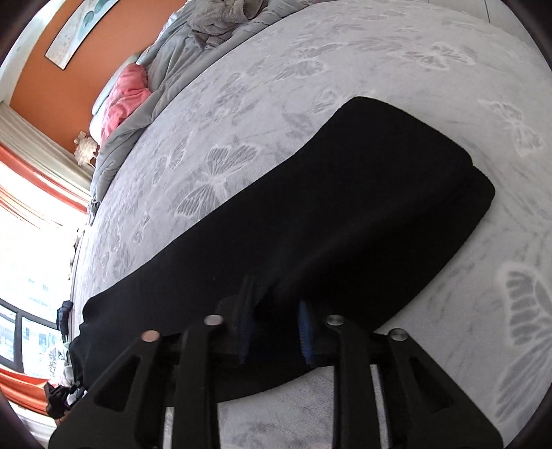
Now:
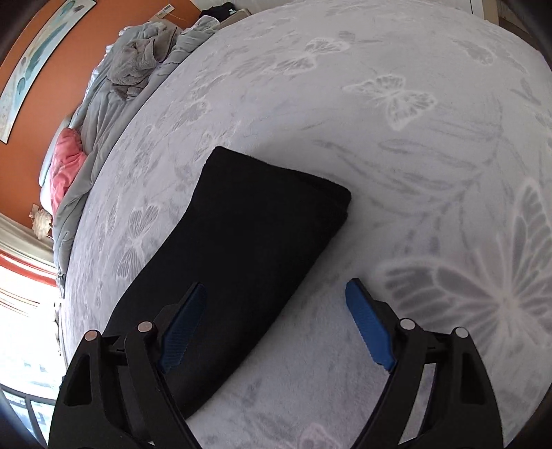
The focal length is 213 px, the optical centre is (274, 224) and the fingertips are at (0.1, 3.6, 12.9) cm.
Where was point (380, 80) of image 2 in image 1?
[505, 107]
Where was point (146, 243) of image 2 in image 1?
[234, 183]
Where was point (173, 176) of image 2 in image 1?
[281, 121]
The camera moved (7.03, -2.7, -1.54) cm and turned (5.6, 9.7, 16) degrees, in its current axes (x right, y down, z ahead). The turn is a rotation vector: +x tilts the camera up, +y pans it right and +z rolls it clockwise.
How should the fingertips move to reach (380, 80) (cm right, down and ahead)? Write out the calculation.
Same point in image 1: (505, 107)
Lens distortion: too large to triangulate
Estimated depth ~ 13.9 cm
Right of the camera ~ 9.3 cm
Down from the camera ~ -12.6 cm
Offset = (right, down, depth) - fingertips = (9.3, -12.6, 13.9) - (0.1, 3.6, 12.9) = (9.2, -16.2, 1.0) cm
Between the fingers? no
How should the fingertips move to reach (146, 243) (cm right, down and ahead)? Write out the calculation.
Same point in image 1: (234, 183)
Lens distortion: too large to triangulate
Estimated depth ~ 22.6 cm
Right of the camera ~ -15.6 cm
Down from the camera ~ 2.3 cm
Offset = (right, down, depth) - fingertips = (-15.6, 2.3, 22.6) - (0.1, 3.6, 12.9) = (-15.7, -1.3, 9.7) cm
Between the fingers? no
